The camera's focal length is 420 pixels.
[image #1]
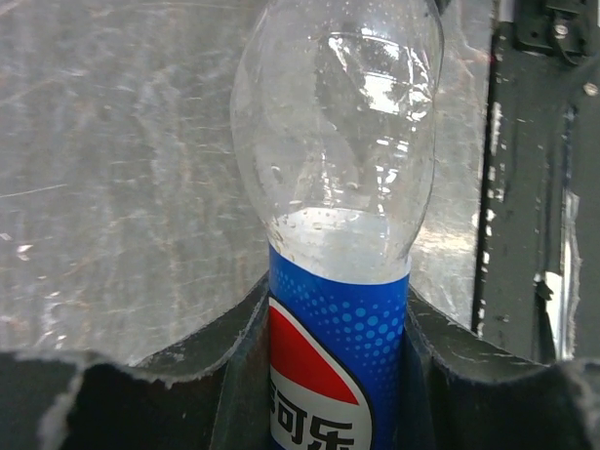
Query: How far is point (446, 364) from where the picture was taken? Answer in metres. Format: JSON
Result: {"result_m": 0.066}
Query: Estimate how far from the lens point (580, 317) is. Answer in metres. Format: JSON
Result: {"result_m": 0.287}
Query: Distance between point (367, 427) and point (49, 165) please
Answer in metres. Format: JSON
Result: {"result_m": 0.331}
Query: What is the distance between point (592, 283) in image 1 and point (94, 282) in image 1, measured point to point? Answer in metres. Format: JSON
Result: {"result_m": 0.365}
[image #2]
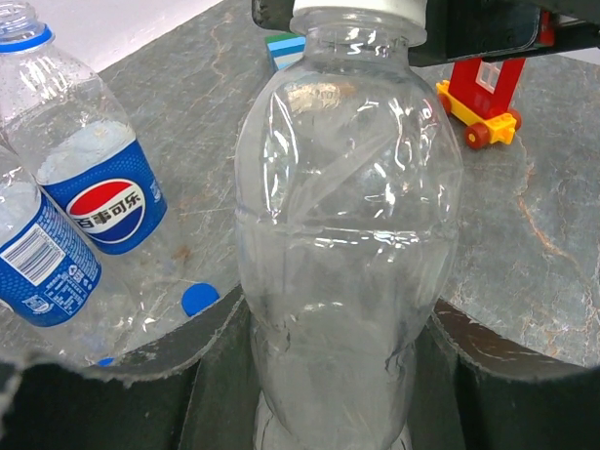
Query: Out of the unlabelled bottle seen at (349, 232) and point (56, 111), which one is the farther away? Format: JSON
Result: {"result": "point (56, 111)"}
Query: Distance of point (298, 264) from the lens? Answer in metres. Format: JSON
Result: {"result_m": 0.087}
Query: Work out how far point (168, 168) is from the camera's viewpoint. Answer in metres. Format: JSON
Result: {"result_m": 0.485}
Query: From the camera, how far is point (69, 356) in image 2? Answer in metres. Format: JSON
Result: {"result_m": 0.357}
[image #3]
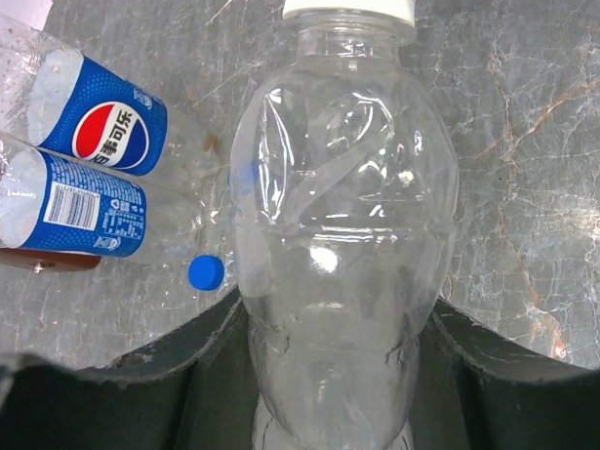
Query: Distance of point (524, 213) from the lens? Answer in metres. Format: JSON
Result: {"result_m": 0.261}
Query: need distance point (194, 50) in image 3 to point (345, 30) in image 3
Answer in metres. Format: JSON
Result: {"result_m": 0.392}
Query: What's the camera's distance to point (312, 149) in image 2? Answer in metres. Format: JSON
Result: {"result_m": 0.085}
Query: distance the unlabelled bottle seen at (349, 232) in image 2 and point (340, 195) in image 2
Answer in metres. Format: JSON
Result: {"result_m": 0.008}
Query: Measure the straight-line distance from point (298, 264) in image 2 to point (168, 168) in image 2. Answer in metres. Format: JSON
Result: {"result_m": 0.430}
